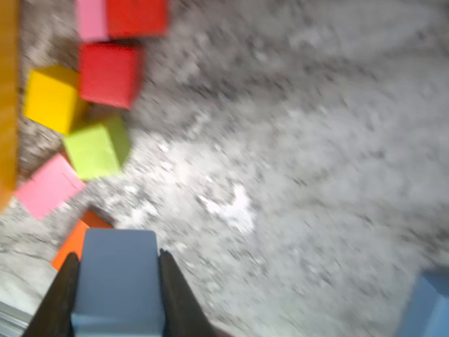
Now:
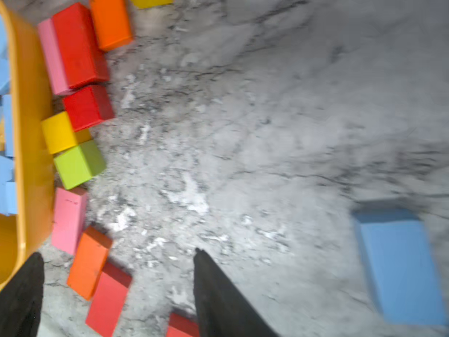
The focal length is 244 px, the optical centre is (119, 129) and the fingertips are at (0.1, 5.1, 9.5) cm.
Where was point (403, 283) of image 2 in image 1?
out of view
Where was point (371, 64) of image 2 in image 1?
out of view
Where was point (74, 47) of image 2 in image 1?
out of view
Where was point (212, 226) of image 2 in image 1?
[251, 247]
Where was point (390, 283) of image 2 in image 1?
out of view
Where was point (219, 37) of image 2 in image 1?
[372, 15]
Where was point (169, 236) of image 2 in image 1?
[194, 245]
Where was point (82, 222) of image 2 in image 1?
[82, 205]
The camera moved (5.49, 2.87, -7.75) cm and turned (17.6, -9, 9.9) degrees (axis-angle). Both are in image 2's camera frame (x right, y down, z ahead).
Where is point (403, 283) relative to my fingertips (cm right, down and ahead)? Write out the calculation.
Match in image 1: out of view, so can't triangulate
Depth by eye: about 14.9 cm
Right of the camera: about 17.4 cm
Down from the camera: about 8.8 cm
Offset = (right, down, depth) - fingertips = (17.4, 8.8, 14.9) - (0.1, 5.1, 9.5) = (17.3, 3.7, 5.4) cm
Between the fingers? no
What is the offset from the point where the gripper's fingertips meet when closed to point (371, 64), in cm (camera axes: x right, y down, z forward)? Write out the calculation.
Match in image 1: out of view, so can't triangulate
Depth by eye: about 15.6 cm
Right of the camera: about 16.2 cm
Down from the camera: about -3.9 cm
Offset = (right, down, depth) - fingertips = (16.2, -3.9, 15.6) - (0.1, 5.1, 9.5) = (16.1, -9.0, 6.1) cm
Between the fingers? no
